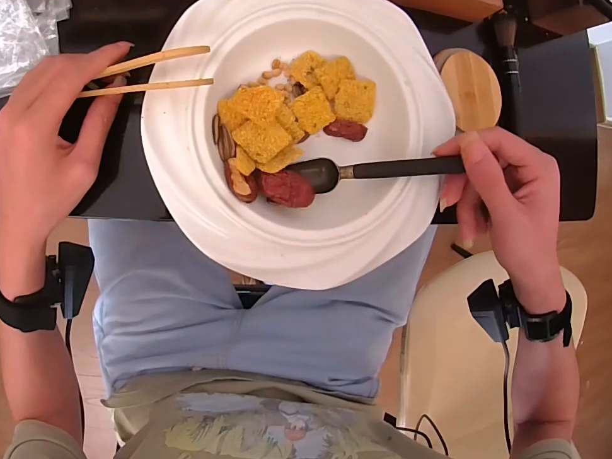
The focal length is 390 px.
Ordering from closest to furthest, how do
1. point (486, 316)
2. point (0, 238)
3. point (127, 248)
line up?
point (0, 238) < point (486, 316) < point (127, 248)

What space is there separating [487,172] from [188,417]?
1.039 feet

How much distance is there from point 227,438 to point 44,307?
0.184 m

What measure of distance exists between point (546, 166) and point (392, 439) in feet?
0.912

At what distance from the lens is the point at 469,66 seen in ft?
0.993

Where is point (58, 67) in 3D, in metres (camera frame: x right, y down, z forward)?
(-0.145, -0.095, 0.182)

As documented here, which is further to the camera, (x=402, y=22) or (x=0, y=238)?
(x=402, y=22)

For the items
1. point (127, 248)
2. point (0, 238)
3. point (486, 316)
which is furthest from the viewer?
point (127, 248)

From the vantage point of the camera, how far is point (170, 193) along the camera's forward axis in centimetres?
23.0

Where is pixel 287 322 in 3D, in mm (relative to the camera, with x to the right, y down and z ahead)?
(-20, 112, 459)

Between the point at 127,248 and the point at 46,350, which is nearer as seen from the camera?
the point at 46,350

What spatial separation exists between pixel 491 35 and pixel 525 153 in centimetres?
18.1

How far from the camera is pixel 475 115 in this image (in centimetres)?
31.0

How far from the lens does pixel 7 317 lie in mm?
231

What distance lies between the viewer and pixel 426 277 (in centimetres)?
69.2

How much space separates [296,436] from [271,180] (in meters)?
0.220

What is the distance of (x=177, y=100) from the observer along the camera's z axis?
0.222 meters

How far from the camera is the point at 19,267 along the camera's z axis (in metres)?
0.218

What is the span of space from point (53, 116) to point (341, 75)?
0.198 m

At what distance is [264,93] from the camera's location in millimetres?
251

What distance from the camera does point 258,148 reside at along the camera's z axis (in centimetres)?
25.0

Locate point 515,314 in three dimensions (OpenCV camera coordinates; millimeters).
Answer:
(193, 80, 312)

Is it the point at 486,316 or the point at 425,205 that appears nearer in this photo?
the point at 425,205
